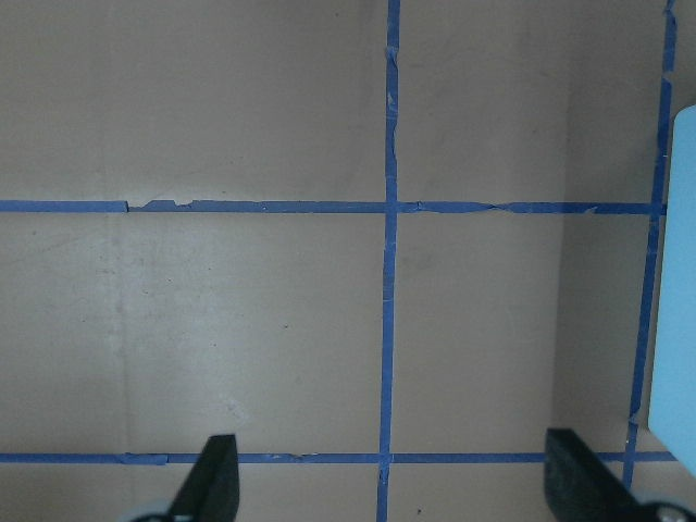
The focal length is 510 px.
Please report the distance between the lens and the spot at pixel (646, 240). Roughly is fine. Close to 457 mm.
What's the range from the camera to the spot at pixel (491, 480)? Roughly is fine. Around 491 mm.
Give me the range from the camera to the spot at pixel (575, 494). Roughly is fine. Depth: 124 mm.
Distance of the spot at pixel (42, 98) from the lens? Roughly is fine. It's roughly 430 mm from the lens.
